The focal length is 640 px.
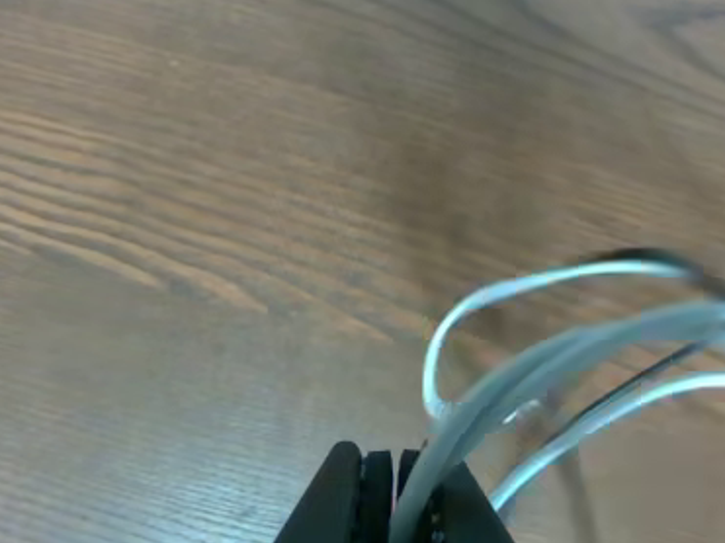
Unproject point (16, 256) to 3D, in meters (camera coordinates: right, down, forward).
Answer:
(-0.196, -0.009, 0.370)

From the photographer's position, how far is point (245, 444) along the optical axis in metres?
0.356

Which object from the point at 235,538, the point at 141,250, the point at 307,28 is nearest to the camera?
the point at 235,538

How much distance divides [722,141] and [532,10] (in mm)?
151

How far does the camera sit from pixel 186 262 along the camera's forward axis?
14.66 inches

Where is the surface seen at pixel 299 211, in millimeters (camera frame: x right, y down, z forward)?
(-37, -36, 380)

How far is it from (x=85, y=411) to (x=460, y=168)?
256 millimetres

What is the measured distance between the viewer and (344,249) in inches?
14.84

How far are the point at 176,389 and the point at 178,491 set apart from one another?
5.4 cm

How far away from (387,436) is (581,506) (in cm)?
11.7

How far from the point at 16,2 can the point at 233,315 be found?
0.239 meters

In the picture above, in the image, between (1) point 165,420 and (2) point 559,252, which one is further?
(2) point 559,252

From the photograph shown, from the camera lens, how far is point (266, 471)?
354 mm

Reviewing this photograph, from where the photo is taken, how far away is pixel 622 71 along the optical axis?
404 millimetres

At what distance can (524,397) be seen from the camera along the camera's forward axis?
366 mm

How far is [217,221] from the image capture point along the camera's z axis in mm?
377

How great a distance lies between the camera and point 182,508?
1.147 feet

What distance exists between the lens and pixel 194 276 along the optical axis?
1.218ft

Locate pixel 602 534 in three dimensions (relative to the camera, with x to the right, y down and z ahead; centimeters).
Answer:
(13.6, 14.8, 35.4)

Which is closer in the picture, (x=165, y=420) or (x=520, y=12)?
(x=165, y=420)

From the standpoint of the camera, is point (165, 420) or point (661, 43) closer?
point (165, 420)

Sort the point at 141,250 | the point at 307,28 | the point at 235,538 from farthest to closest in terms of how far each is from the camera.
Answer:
the point at 307,28 → the point at 141,250 → the point at 235,538

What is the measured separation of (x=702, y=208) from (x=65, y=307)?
388 mm
